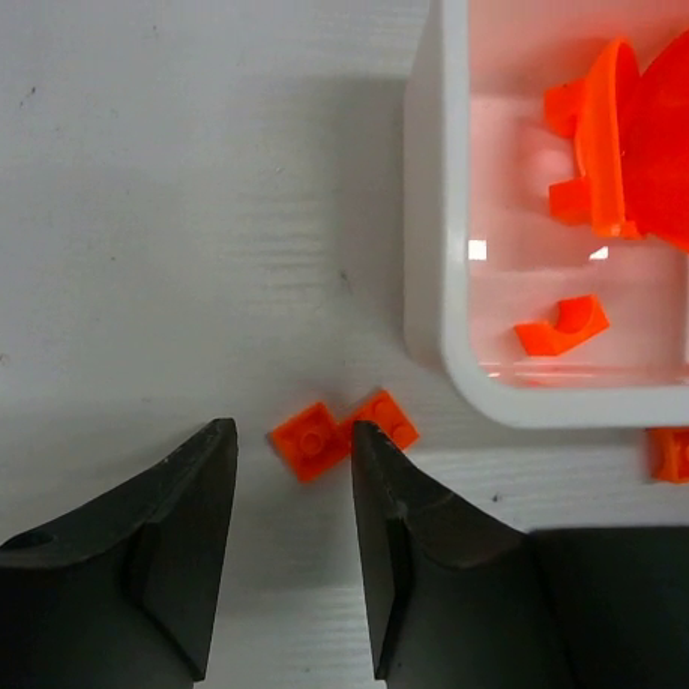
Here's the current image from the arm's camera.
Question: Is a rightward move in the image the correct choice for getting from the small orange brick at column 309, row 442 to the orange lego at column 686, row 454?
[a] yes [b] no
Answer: a

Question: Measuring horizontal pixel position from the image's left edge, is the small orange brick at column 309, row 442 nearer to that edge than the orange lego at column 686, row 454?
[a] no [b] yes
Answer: b

